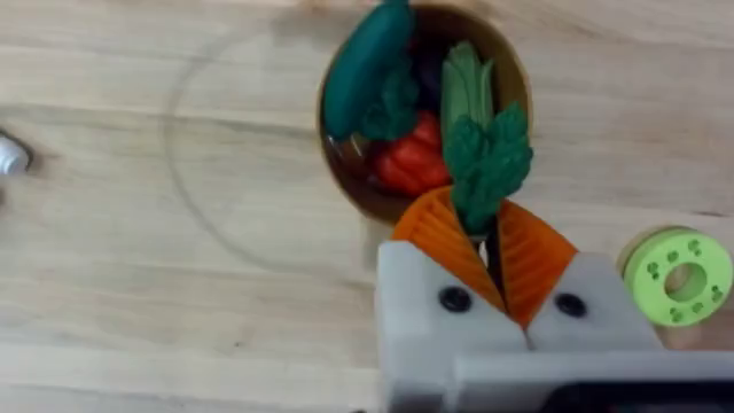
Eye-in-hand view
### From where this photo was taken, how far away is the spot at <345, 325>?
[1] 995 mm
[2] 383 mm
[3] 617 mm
2

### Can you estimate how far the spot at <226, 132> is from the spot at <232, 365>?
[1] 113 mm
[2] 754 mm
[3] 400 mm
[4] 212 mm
4

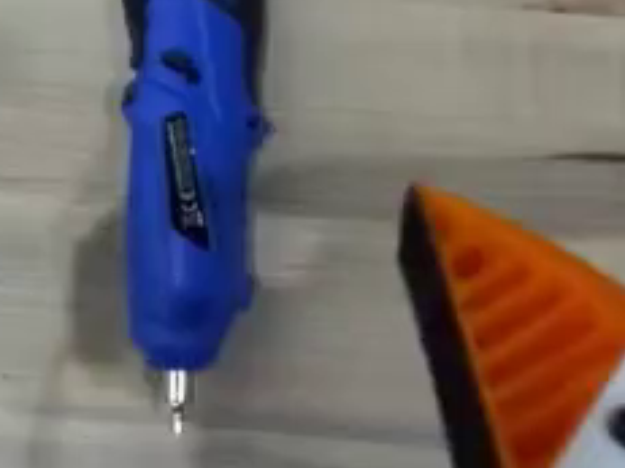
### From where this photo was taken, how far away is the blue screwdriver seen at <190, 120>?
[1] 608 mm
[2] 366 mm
2

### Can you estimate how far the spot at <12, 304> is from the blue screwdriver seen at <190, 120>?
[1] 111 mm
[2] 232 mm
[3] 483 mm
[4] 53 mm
1

